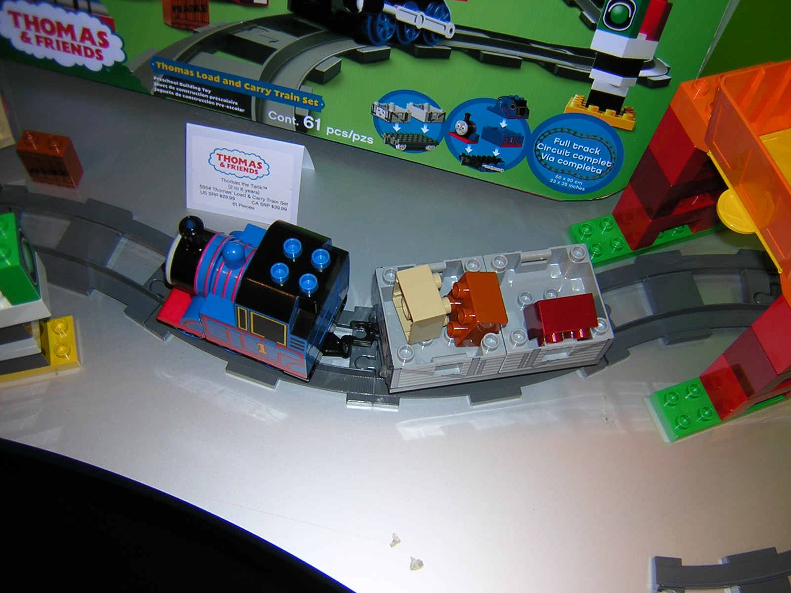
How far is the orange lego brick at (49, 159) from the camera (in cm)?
55.6
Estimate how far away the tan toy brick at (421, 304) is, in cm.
47.7
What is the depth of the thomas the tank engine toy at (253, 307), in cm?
47.1
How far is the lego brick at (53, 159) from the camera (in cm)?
55.6
